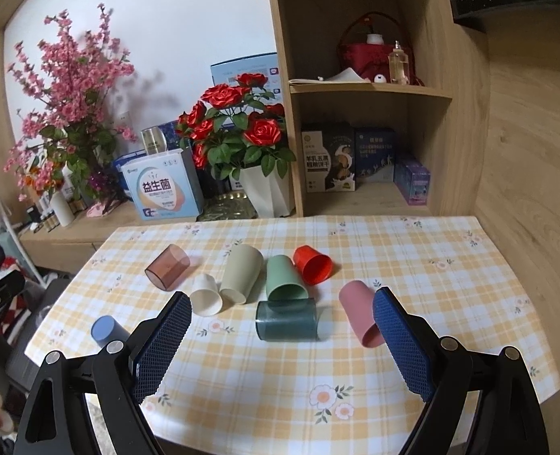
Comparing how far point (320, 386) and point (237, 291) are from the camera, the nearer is point (320, 386).
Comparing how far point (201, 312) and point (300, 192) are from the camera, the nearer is point (201, 312).
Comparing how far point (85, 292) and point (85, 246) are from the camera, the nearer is point (85, 292).
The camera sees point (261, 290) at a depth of 49.4 cm.
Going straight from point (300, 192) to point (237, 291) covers 33.2 cm.
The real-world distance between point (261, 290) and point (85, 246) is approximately 94.3 cm.
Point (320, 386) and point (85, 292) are 64.4 cm apart.
